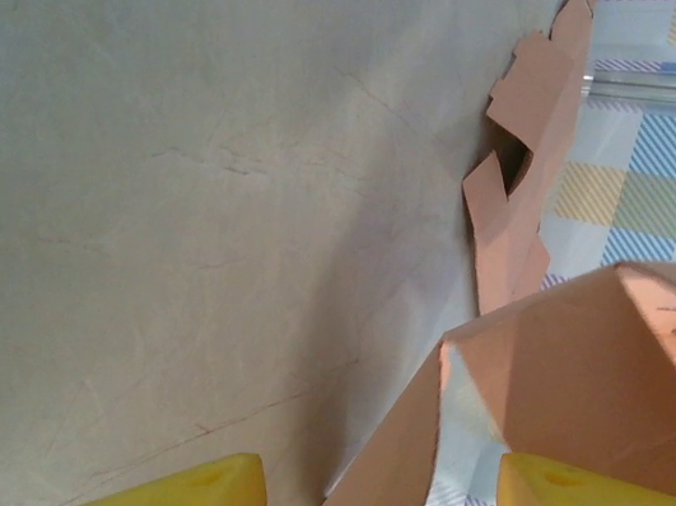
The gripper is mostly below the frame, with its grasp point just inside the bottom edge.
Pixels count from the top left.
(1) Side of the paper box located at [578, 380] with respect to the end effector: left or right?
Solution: right
